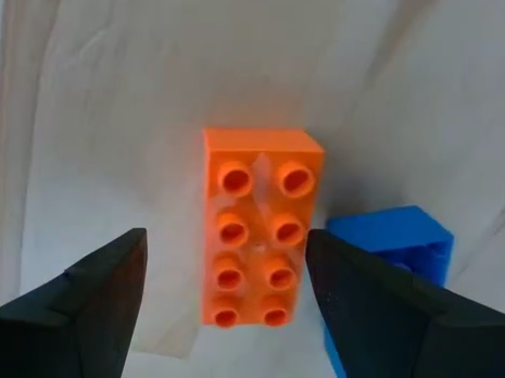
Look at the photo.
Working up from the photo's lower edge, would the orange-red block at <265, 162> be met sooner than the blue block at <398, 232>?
No
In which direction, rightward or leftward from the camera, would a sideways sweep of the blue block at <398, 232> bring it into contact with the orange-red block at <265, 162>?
Leftward
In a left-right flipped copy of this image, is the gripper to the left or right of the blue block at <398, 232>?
Right
